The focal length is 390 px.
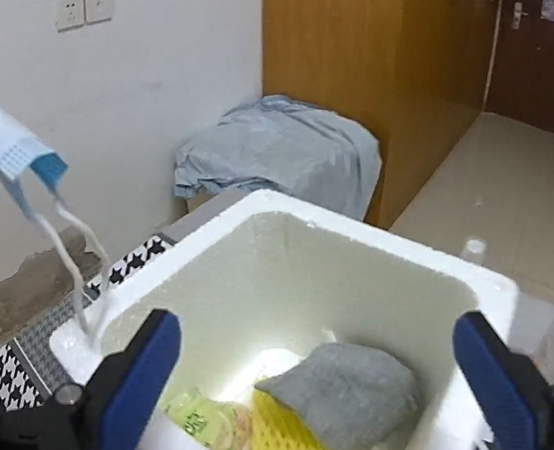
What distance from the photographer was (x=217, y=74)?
1336 mm

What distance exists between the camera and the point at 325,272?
244mm

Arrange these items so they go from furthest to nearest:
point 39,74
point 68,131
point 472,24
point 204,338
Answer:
point 472,24
point 68,131
point 39,74
point 204,338

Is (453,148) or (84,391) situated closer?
(84,391)

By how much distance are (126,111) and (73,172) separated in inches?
9.71

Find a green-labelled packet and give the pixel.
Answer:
(203, 419)

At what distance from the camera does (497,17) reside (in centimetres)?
266.4

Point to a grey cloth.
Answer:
[347,397]

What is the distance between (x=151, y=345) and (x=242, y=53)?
4.845 feet

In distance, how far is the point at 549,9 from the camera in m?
2.307

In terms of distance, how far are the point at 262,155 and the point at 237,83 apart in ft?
1.394

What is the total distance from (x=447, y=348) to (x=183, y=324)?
0.154 metres

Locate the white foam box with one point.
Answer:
[215,234]

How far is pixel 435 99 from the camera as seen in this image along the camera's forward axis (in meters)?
1.682

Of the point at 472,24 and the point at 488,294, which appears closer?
the point at 488,294

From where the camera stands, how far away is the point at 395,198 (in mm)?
1658

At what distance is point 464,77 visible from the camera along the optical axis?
2.086 meters

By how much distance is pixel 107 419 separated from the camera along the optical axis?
6.8cm

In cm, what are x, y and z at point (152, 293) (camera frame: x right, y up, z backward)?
(-6.4, -3.5, -18.8)

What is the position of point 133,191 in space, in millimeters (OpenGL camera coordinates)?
(-488, 109, -1233)
